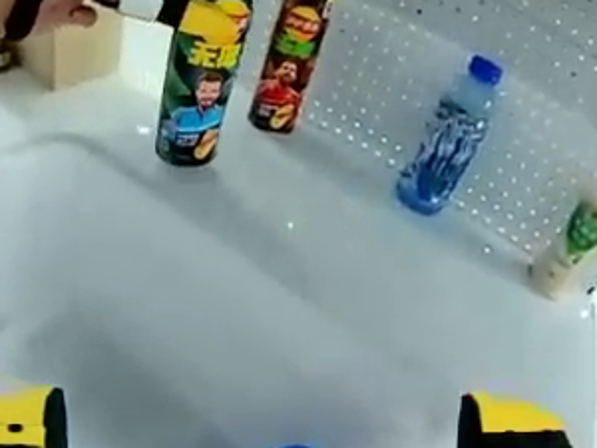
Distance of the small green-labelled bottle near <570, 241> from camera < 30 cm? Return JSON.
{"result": false}
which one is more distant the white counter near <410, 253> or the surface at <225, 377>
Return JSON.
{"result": "white counter near <410, 253>"}
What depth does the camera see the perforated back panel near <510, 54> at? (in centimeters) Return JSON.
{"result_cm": 46.4}
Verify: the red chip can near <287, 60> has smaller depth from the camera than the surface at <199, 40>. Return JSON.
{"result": false}
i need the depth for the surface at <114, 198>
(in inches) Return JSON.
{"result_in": 15.5}
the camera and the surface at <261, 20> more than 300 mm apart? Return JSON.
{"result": true}
